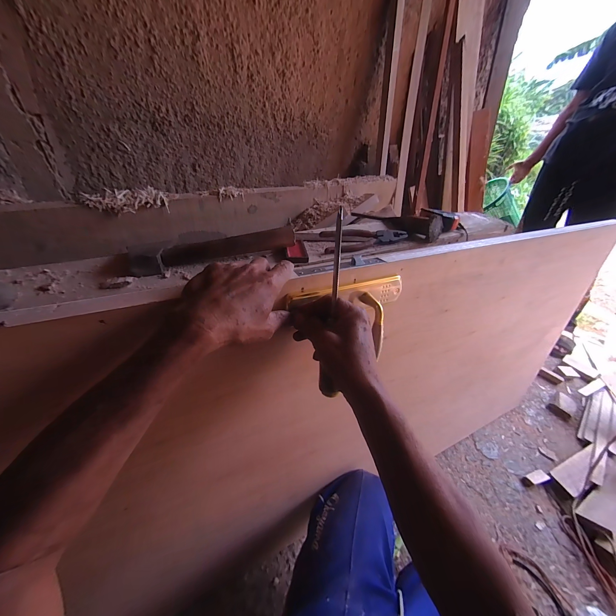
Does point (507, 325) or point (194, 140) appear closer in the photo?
point (507, 325)

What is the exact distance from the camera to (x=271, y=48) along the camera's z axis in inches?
33.26

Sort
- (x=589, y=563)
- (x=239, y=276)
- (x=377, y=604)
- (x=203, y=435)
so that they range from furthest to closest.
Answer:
1. (x=589, y=563)
2. (x=377, y=604)
3. (x=203, y=435)
4. (x=239, y=276)

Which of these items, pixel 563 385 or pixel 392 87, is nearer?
pixel 392 87

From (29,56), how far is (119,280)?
72.9 centimetres

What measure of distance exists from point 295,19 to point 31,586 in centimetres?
128.5

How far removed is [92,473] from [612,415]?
1655mm

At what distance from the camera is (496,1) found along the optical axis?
110.9cm

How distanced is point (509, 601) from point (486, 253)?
471mm

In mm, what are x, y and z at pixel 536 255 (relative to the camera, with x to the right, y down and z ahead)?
(503, -117, 582)

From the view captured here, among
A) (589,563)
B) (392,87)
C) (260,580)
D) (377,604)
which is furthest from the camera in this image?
(392,87)

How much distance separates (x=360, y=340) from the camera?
28.7 cm

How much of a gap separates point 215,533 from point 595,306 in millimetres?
2773

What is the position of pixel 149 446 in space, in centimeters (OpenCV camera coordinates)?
(-19.6, 17.2, 32.8)

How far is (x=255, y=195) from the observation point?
2.554 ft

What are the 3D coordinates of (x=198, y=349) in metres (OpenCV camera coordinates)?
(-0.094, 0.035, 0.227)

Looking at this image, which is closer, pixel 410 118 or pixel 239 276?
pixel 239 276

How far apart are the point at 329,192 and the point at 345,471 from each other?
822mm

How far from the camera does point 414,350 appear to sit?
1.796 feet

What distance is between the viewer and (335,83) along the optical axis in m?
0.994

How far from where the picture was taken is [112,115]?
75.6cm

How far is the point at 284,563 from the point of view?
663 millimetres

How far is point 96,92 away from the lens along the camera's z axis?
71.6 cm
